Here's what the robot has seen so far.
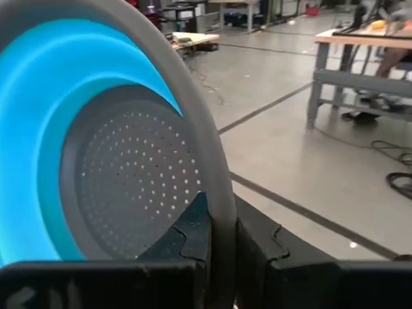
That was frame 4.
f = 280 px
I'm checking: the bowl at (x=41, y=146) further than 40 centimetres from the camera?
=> no
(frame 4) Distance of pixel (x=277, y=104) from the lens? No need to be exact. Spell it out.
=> three hundred twenty-two centimetres
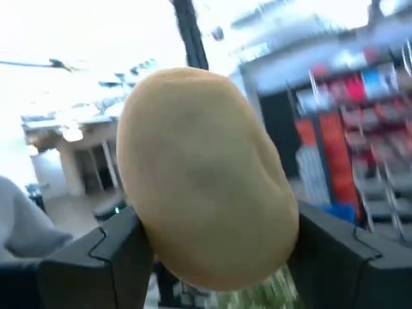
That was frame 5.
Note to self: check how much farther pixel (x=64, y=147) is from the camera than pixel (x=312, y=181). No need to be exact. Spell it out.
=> one hundred seventy-five centimetres
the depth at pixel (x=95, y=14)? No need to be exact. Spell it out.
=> three hundred fifteen centimetres
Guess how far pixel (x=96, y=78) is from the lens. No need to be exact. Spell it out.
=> three hundred eighty-seven centimetres
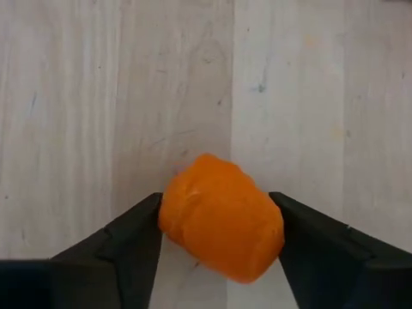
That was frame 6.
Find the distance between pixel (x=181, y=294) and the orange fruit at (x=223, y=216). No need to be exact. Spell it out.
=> five centimetres
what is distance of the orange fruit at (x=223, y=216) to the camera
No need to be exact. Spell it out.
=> eight centimetres
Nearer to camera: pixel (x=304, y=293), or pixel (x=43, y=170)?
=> pixel (x=304, y=293)
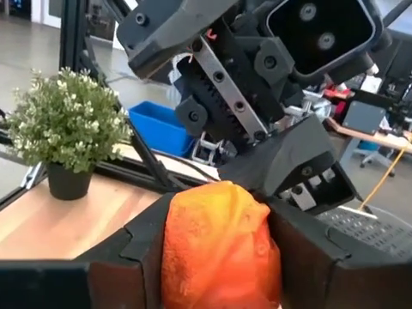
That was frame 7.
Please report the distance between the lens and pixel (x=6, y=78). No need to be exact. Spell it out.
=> three hundred eight centimetres
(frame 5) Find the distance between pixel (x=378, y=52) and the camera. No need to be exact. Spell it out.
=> one hundred ninety-nine centimetres
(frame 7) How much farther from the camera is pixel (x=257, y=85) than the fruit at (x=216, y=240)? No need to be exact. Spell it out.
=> eight centimetres
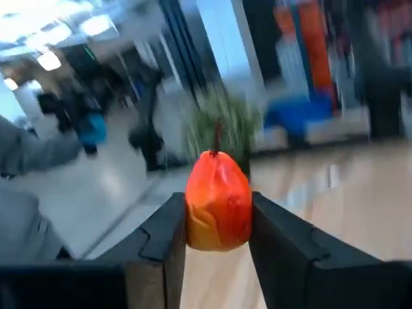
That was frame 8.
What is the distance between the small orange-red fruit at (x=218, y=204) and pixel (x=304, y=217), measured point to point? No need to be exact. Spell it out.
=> forty-two centimetres
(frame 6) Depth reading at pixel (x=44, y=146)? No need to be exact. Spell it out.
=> eleven centimetres
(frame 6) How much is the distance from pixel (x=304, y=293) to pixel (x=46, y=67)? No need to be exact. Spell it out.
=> thirteen centimetres
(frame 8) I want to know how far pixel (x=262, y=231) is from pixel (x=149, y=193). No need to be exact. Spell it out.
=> two hundred eighty-five centimetres
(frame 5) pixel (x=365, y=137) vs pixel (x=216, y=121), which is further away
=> pixel (x=365, y=137)
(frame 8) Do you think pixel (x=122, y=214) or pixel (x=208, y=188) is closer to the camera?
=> pixel (x=208, y=188)
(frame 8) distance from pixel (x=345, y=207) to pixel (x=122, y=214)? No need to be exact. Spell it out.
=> two hundred thirty-nine centimetres
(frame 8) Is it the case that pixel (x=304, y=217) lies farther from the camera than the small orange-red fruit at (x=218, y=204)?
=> yes
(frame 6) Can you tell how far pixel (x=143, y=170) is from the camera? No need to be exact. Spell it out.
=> eleven centimetres
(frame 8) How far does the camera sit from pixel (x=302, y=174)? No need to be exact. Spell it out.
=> fifty-nine centimetres
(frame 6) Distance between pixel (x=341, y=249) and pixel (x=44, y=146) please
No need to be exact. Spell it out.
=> eleven centimetres
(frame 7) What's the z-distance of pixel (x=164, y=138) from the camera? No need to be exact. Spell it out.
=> two hundred sixteen centimetres
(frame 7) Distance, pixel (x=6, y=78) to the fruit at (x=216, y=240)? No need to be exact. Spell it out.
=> three hundred ninety-two centimetres
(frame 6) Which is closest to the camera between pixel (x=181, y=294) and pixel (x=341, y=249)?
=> pixel (x=341, y=249)
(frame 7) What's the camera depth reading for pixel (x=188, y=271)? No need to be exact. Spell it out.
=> seven centimetres
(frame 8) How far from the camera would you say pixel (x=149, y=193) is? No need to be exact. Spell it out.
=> two hundred eighty-four centimetres
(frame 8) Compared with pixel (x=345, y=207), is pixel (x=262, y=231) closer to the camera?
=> yes
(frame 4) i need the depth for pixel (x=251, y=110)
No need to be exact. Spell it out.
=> three hundred six centimetres
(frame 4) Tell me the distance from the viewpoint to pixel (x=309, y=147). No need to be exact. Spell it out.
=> two hundred forty-four centimetres
